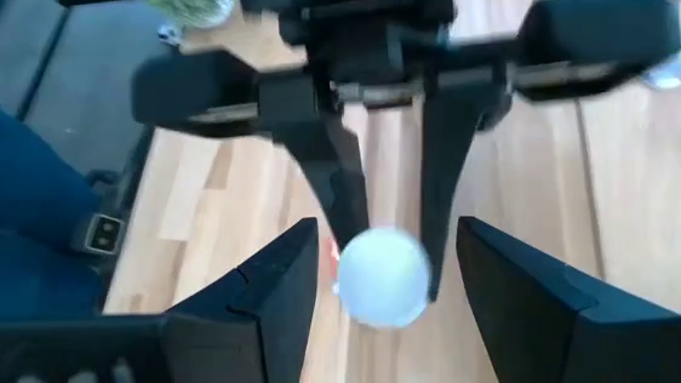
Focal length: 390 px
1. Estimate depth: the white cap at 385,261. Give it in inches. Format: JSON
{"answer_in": 4}
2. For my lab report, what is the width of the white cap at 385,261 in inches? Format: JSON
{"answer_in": 1}
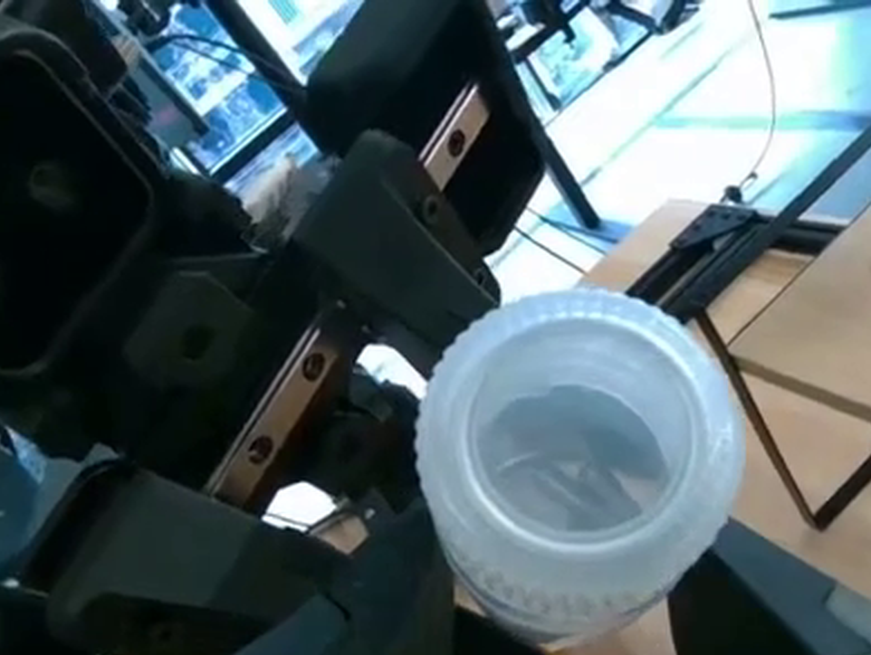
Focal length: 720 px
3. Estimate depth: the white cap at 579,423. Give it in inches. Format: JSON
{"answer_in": 3}
